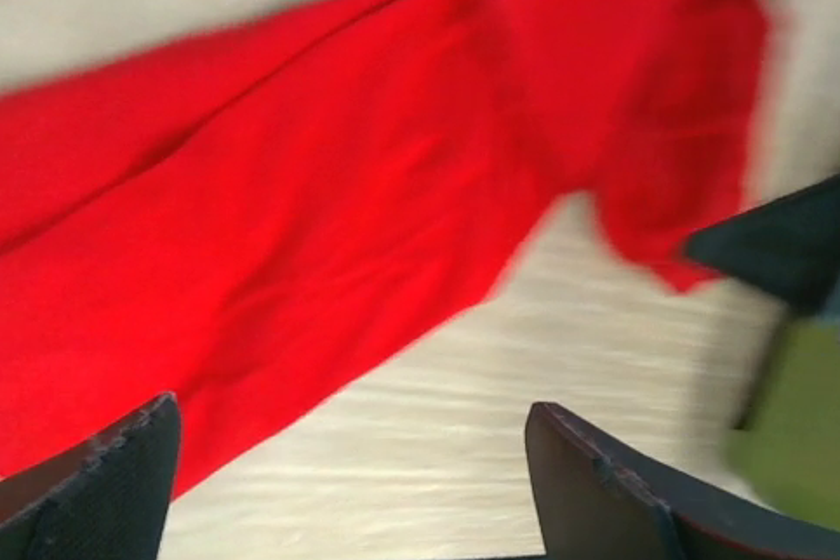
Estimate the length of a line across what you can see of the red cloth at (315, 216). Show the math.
True size: about 19.1 cm
Edge pixels: (256, 23), (363, 373)
Size in pixels = sqrt((363 - 256)^2 + (373 - 23)^2) = 366 px
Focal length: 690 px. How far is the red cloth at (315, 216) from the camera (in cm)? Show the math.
Distance = focal length * true size / size in pixels = 690 * 19.1 / 366 = 36.0 cm
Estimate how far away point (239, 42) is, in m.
0.313
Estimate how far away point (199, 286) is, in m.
0.340
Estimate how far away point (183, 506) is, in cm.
38.1
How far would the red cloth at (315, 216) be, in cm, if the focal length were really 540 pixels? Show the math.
Distance = focal length * true size / size in pixels = 540 * 19.1 / 366 = 28.2 cm
